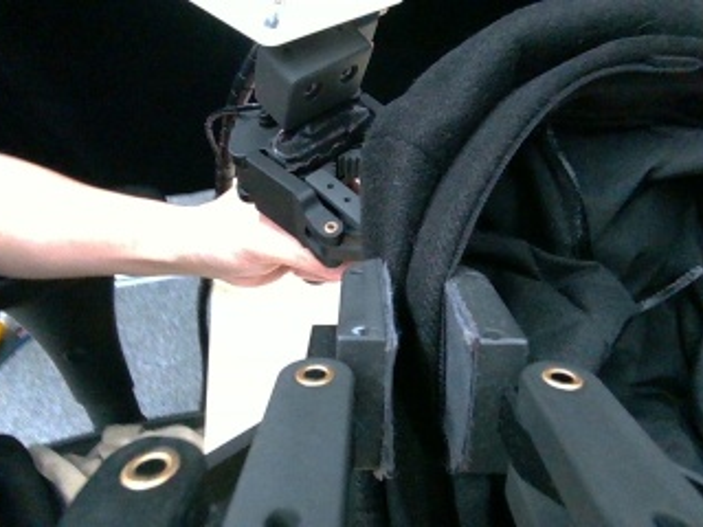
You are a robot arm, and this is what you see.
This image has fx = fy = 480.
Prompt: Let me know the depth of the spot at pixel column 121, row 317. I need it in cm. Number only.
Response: 118.2

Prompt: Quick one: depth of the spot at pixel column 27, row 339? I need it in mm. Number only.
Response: 1220

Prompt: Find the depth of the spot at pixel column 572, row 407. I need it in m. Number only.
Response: 0.061

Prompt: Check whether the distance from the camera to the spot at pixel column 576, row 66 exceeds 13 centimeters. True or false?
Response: false

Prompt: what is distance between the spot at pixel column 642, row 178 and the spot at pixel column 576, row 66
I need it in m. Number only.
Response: 0.064

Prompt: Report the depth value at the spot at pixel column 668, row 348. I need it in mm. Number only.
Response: 166

